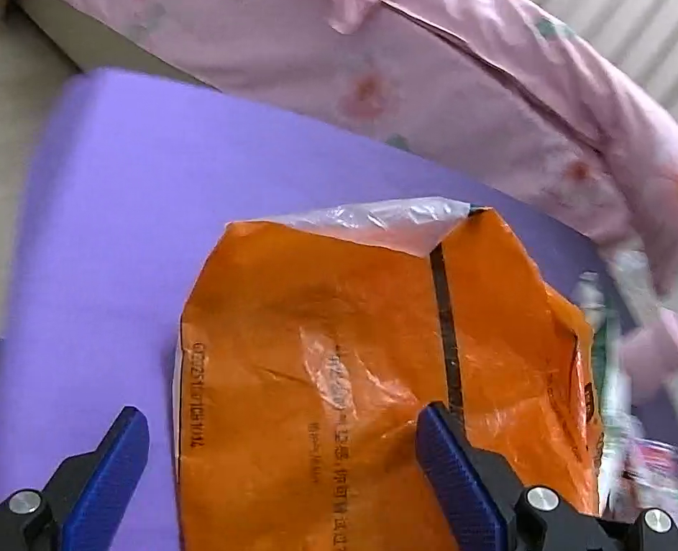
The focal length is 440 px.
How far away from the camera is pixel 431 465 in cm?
9.9

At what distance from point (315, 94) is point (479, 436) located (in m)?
0.634

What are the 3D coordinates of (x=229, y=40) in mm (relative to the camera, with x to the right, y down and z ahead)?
(-180, -421, 690)

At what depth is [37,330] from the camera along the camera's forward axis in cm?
11.4

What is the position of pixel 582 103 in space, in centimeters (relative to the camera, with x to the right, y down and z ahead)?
(31.5, -21.9, 47.0)

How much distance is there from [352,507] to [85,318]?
10.1 cm

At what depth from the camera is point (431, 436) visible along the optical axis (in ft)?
0.334

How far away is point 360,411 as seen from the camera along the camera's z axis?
4.47 inches

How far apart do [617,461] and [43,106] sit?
1.243 metres

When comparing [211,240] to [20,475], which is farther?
[211,240]

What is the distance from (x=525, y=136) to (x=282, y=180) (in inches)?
16.41

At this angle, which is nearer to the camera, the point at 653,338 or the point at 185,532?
the point at 185,532

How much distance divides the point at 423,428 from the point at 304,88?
644 mm

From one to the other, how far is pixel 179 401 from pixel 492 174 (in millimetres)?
533

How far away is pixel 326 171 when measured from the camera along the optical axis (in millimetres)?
253

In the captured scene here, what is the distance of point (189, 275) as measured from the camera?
0.522 feet

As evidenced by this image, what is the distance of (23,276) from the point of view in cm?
12.5

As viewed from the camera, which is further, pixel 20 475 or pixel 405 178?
pixel 405 178

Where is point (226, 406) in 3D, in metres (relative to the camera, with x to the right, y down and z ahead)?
(-0.030, 0.036, 0.115)

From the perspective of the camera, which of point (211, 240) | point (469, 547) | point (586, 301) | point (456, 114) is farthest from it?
point (456, 114)

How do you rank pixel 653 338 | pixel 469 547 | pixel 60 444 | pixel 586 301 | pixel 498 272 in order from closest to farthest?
pixel 469 547 < pixel 60 444 < pixel 498 272 < pixel 586 301 < pixel 653 338

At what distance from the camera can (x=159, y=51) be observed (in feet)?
2.589

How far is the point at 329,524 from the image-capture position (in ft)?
0.325
